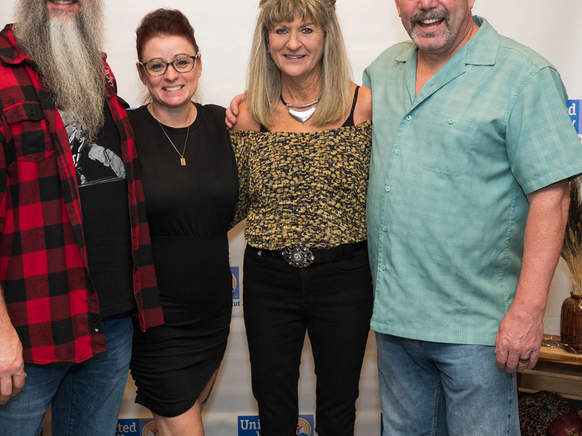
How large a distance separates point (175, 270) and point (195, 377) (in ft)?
1.11

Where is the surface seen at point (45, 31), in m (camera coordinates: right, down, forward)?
(-0.64, -0.49, 1.65)

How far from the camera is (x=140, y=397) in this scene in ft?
6.53

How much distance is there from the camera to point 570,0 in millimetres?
2706

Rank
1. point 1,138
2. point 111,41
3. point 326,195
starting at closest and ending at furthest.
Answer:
point 1,138, point 326,195, point 111,41

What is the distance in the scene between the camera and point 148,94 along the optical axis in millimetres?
2120

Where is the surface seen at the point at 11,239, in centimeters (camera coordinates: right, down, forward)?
(-68, 5, 154)

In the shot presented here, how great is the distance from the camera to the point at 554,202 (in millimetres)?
1644

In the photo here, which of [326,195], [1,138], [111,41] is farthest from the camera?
[111,41]

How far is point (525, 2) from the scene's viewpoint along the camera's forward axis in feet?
8.93

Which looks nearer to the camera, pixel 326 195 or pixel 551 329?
pixel 326 195

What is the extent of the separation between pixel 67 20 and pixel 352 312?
1.15 meters

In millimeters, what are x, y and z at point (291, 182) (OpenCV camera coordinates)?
(-1, -105, 1888)

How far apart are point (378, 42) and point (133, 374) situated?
1686mm

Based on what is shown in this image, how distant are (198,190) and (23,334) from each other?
24.1 inches

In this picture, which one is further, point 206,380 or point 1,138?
point 206,380

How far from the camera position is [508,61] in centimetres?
168

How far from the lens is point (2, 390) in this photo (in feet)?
4.97

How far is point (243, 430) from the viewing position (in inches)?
117

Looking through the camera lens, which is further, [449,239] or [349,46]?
[349,46]

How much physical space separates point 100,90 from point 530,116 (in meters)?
1.14

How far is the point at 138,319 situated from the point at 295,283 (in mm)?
464

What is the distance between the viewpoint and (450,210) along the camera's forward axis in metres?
1.72
